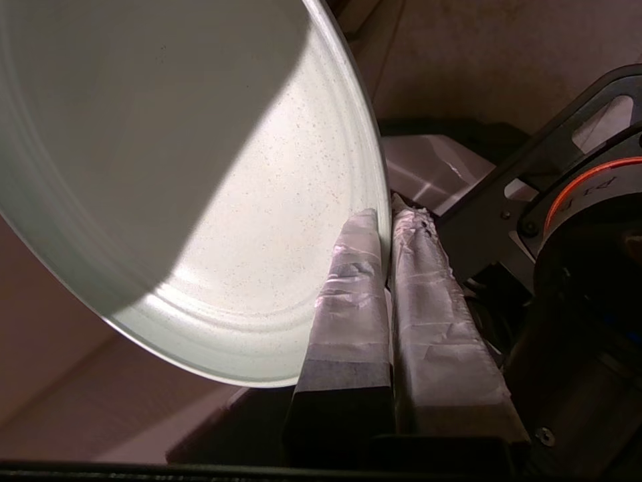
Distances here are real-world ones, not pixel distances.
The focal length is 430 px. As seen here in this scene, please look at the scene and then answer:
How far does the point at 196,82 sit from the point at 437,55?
1.958 ft

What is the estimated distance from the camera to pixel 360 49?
0.719 metres

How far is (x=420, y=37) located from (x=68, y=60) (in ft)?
1.979

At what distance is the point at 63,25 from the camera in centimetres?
17.0

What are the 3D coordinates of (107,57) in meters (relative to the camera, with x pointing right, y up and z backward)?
(-0.084, 0.073, -0.175)

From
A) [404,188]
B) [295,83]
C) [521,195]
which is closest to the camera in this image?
[295,83]

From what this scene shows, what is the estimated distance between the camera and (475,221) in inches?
11.37

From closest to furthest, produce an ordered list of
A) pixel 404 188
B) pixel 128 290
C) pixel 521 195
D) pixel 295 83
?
1. pixel 295 83
2. pixel 128 290
3. pixel 521 195
4. pixel 404 188

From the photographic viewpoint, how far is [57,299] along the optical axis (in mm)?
511

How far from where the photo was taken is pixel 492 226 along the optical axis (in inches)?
11.24

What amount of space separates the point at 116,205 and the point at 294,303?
100 millimetres

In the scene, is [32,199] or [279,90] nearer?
[279,90]

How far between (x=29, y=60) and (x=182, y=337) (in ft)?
0.435

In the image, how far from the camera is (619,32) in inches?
21.17

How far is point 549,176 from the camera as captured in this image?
0.873 feet

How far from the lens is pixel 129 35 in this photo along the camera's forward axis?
0.546ft

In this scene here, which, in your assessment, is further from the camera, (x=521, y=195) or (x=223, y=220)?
(x=521, y=195)

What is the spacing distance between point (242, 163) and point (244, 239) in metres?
0.036

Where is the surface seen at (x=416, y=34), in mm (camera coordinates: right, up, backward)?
(152, 325, -665)

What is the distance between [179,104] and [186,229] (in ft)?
0.197

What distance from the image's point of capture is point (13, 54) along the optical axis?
0.573 ft

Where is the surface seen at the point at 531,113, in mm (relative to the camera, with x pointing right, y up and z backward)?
(324, 196, -636)

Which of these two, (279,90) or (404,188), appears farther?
(404,188)
